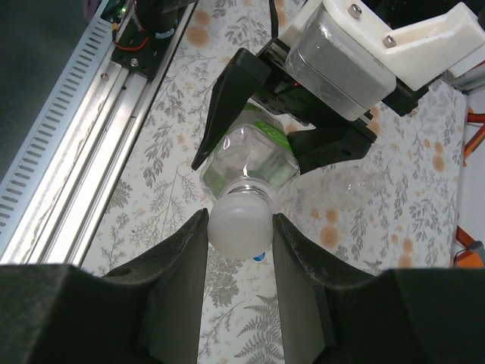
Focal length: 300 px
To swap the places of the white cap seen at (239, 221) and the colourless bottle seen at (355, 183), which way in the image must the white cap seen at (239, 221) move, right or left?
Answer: Right
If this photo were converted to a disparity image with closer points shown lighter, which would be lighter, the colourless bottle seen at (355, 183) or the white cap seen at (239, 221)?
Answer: The white cap
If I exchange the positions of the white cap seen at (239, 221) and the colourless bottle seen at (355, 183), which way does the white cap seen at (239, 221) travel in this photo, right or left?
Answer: Right
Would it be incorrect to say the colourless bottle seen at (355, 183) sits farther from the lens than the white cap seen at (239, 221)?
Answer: No
